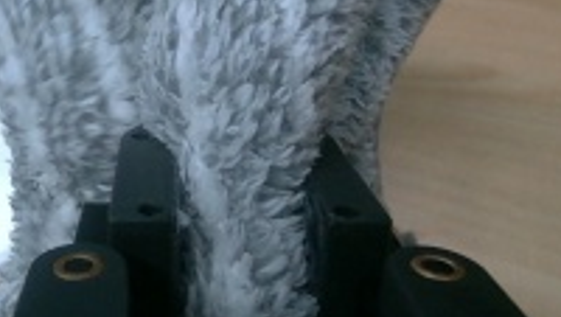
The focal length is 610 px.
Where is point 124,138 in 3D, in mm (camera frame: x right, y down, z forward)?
(-24, -3, 92)

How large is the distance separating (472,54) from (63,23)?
255 millimetres

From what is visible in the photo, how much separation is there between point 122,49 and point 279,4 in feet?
0.087

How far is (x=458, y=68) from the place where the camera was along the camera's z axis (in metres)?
0.311

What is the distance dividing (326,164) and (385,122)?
210mm

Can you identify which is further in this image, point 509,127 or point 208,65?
point 509,127

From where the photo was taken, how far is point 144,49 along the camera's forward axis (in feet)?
0.307

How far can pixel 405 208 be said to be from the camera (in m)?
0.269

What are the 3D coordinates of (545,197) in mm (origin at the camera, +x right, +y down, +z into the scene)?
(101, 15, 264)

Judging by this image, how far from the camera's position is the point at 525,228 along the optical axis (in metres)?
0.256

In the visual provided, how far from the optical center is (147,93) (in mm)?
92

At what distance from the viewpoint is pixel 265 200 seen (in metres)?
0.086

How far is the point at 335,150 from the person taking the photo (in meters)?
0.097

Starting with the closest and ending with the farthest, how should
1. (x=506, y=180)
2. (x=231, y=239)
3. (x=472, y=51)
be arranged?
(x=231, y=239), (x=506, y=180), (x=472, y=51)

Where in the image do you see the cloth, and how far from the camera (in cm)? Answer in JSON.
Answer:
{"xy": [228, 21], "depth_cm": 8.7}

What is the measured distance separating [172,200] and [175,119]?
0.015m

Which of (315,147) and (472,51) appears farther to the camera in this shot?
(472,51)

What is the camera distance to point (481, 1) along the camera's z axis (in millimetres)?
337
